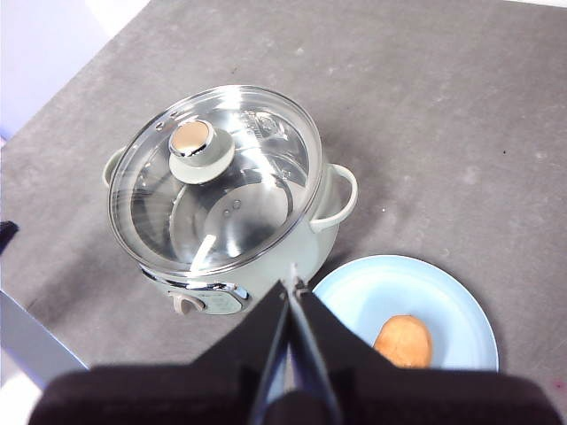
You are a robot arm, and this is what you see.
Query: Identify whichever of the surface at [405, 90] and the surface at [387, 237] lies farther from the camera.
Result: The surface at [405, 90] is the farther one.
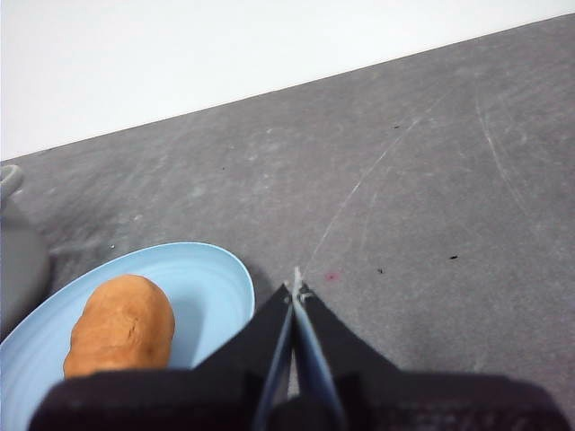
Query: Identify whichever of the surface at [527, 343] and the surface at [100, 261] lies farther from the camera.
Result: The surface at [100, 261] is the farther one.
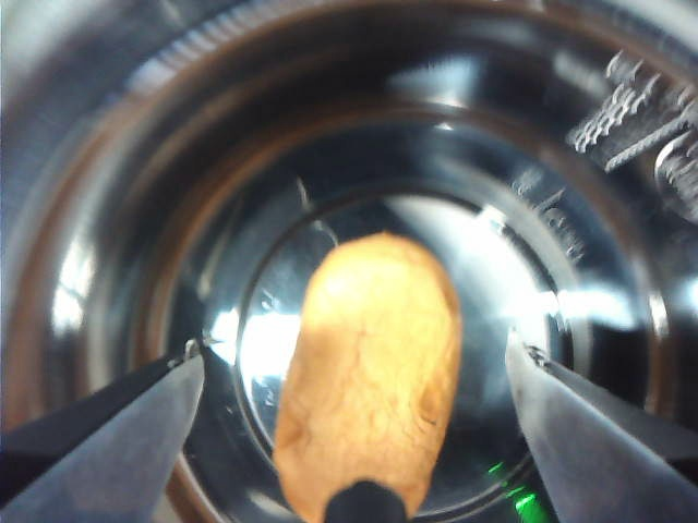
Query: Identify whichever of the surface at [555, 129] and the surface at [219, 292] lies farther from the camera.
Result: The surface at [219, 292] is the farther one.
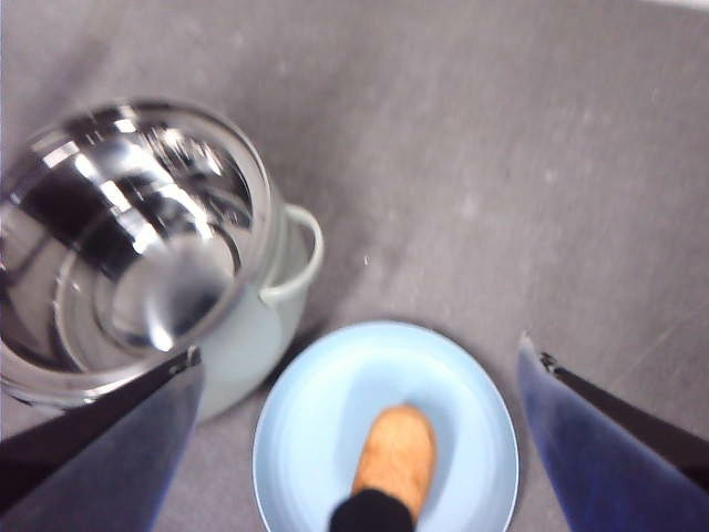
Query: Identify whichever of the surface at [147, 300] and the surface at [400, 79] lies farther from the camera.
Result: The surface at [400, 79] is the farther one.
